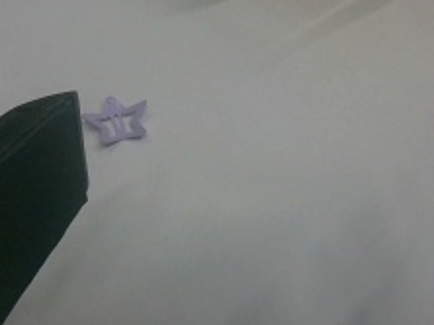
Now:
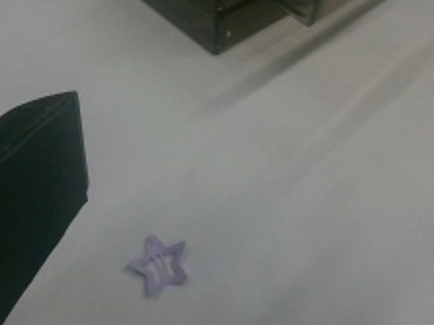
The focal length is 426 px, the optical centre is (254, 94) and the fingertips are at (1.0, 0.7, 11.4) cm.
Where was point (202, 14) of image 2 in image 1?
out of view
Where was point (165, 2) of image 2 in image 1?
out of view
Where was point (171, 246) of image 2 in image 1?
[131, 106]
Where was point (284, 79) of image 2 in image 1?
out of view
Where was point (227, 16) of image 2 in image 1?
out of view
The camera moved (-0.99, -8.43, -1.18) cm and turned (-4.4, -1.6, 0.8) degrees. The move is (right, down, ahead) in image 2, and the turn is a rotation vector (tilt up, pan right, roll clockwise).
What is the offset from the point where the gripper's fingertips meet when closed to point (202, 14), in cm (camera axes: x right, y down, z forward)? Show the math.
Match in image 1: out of view, so can't triangulate
Depth: about 29.9 cm
Right of the camera = (x - centre x) * depth / focal length = (202 - 254) * 29.9 / 426 = -3.6 cm
Down from the camera = (y - centre y) * depth / focal length = (14 - 94) * 29.9 / 426 = -5.6 cm
Offset = (right, down, depth) - fingertips = (-3.6, -5.6, 29.9) - (1.0, 0.7, 11.4) = (-4.6, -6.3, 18.5) cm
Between the fingers? no
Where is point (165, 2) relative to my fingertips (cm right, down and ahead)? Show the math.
Match in image 1: out of view, so can't triangulate
Depth: about 32.8 cm
Right of the camera = (x - centre x) * depth / focal length = (165 - 254) * 32.8 / 426 = -6.9 cm
Down from the camera = (y - centre y) * depth / focal length = (2 - 94) * 32.8 / 426 = -7.1 cm
Offset = (right, down, depth) - fingertips = (-6.9, -7.1, 32.8) - (1.0, 0.7, 11.4) = (-7.9, -7.8, 21.4) cm
Between the fingers? no
